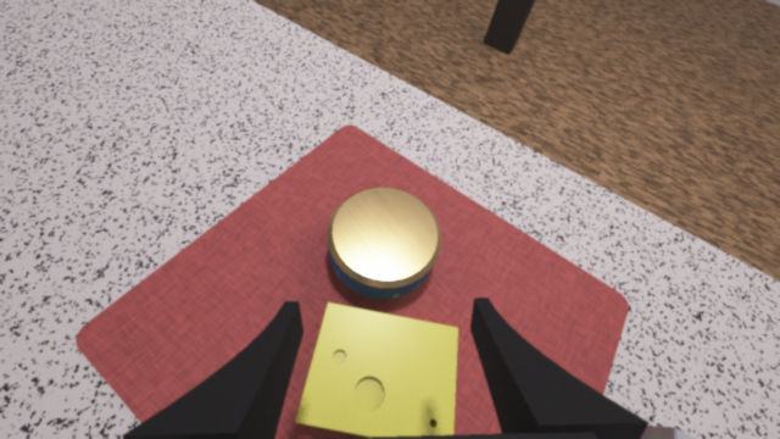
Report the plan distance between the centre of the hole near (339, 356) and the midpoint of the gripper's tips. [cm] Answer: 2 centimetres
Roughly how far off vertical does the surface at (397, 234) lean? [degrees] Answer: 90°
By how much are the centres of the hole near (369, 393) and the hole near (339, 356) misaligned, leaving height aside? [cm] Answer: 3 centimetres
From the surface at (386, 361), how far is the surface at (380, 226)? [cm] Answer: 9 centimetres
